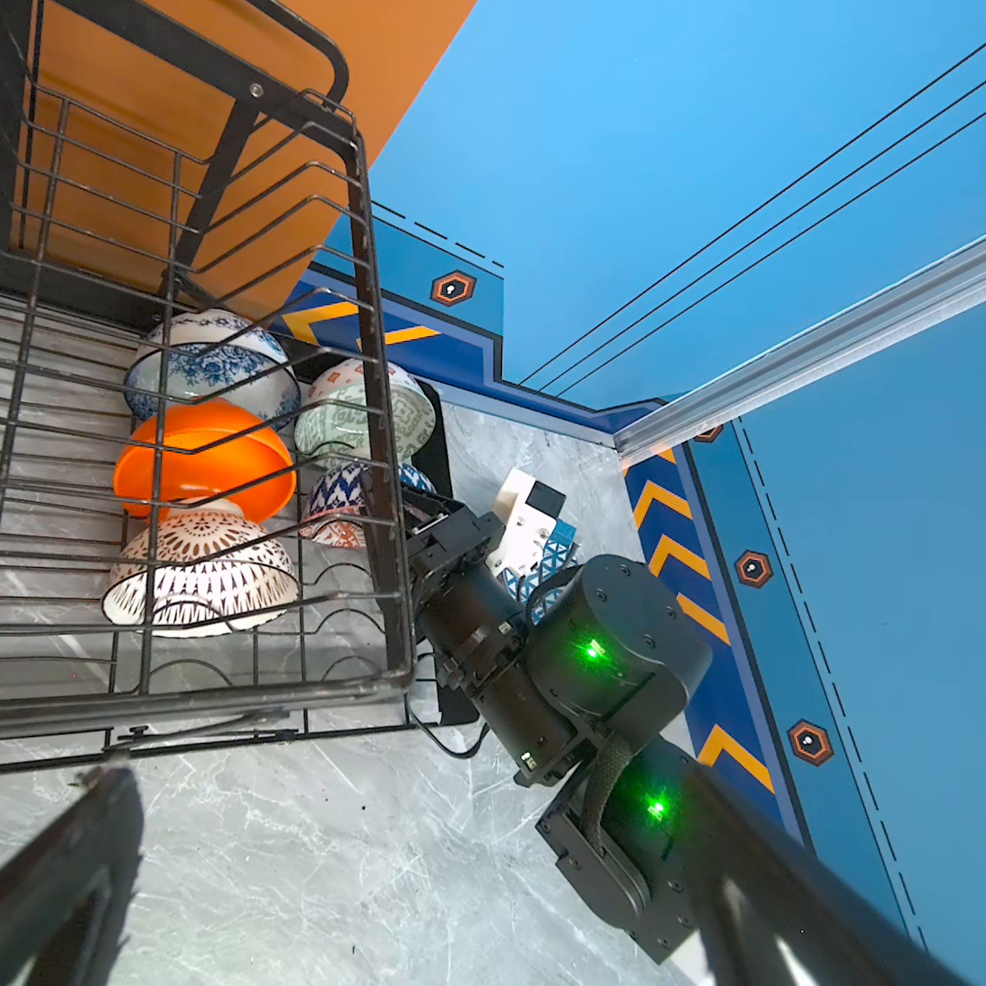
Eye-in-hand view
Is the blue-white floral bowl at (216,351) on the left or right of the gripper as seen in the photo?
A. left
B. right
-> A
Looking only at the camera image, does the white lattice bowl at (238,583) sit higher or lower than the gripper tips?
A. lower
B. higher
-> B
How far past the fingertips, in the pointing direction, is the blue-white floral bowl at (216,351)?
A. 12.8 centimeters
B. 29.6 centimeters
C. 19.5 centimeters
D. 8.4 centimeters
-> B
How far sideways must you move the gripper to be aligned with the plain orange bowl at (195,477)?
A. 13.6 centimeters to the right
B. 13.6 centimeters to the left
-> B
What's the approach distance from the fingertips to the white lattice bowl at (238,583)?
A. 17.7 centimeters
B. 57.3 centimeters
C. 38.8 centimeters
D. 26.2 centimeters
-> D
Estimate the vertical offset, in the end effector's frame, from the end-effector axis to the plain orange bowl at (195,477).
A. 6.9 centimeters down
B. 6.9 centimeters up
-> A
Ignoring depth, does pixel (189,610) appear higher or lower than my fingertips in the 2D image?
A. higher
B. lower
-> A
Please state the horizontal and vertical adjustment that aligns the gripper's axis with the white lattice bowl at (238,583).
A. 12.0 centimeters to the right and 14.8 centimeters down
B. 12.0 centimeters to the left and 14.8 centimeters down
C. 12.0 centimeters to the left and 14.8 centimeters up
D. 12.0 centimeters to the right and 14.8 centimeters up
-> B
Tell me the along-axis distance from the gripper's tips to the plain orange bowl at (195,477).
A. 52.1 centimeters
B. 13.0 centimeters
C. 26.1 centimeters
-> C
